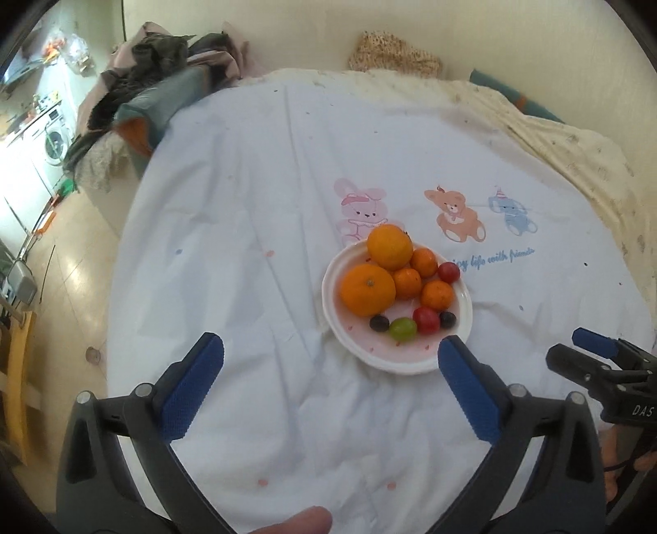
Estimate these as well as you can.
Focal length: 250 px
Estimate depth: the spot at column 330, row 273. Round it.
31 cm

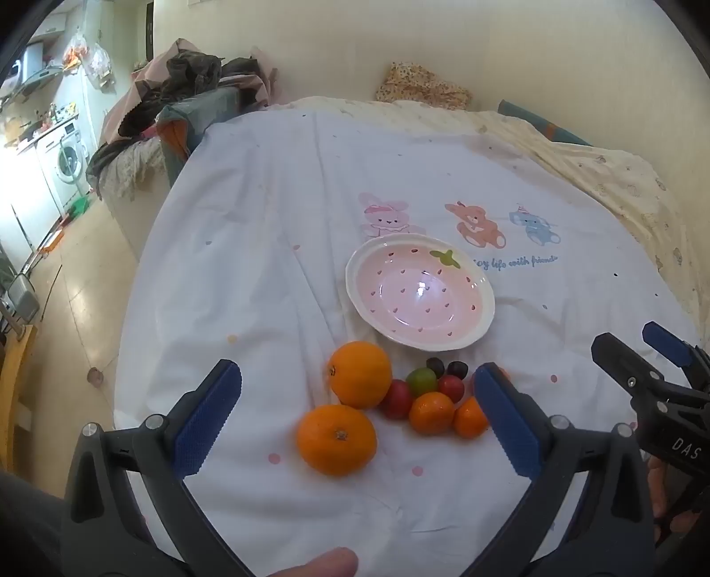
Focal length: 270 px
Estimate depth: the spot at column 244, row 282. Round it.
31 cm

